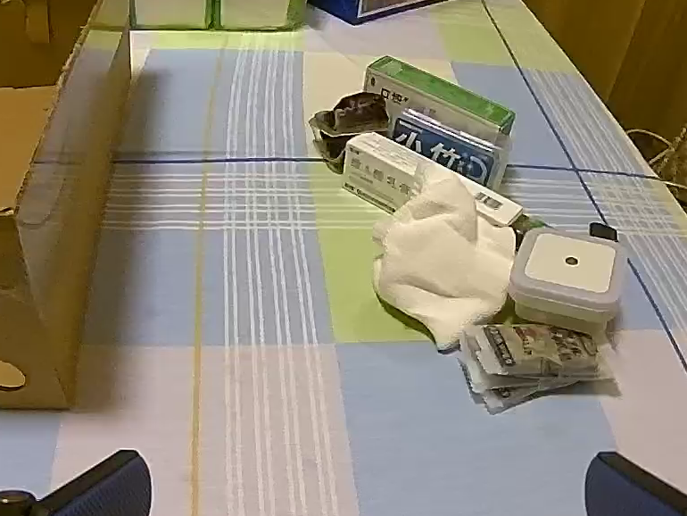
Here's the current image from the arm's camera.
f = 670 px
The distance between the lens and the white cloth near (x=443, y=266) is 14.9 inches.
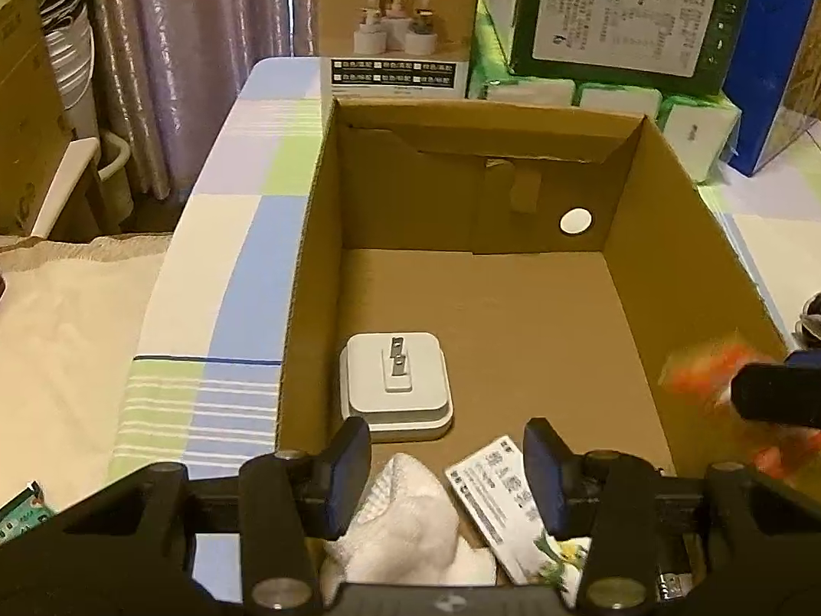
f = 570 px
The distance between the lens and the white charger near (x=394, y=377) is 12.5 inches.
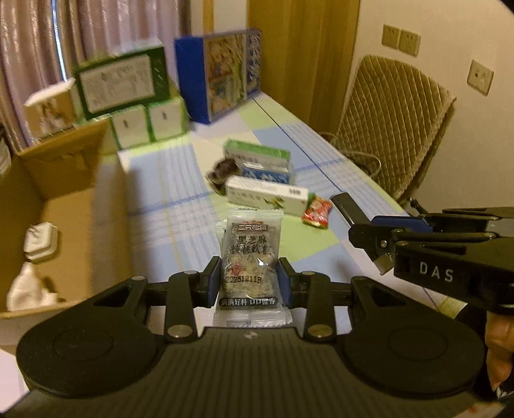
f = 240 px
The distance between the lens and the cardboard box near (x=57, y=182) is 14.3 inches.
